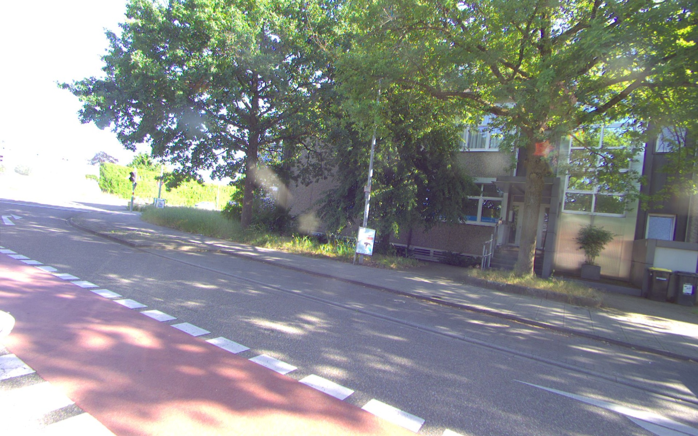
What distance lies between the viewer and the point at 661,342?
21.7ft

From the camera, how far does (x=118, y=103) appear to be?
1261 cm

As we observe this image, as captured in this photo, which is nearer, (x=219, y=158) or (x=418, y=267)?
(x=418, y=267)

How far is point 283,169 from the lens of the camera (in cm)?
2184

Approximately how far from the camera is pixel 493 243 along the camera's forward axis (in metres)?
15.9

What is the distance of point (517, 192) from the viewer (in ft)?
58.1

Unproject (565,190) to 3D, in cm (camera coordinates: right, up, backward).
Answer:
(1014, 167, -1693)

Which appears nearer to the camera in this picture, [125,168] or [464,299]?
[464,299]

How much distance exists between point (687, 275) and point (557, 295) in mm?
5976

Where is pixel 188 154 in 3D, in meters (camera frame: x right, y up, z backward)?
(-8.00, 3.45, -17.64)

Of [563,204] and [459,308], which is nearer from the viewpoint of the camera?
[459,308]

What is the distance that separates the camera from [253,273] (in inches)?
363

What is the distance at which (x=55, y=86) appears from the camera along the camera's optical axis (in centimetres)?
1249

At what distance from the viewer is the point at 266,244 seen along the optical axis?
14388 mm

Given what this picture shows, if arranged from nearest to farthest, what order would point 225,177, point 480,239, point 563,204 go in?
point 563,204 → point 480,239 → point 225,177

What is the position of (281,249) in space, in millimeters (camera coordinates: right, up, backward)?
(-2659, -802, -13779)

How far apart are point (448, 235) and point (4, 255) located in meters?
17.5

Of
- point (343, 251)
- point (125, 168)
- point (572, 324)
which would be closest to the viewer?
point (572, 324)

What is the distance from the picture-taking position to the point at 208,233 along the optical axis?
1579cm

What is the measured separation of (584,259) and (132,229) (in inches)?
787

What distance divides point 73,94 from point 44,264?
361 inches

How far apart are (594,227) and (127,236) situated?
1766 centimetres

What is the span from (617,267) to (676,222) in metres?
2.98
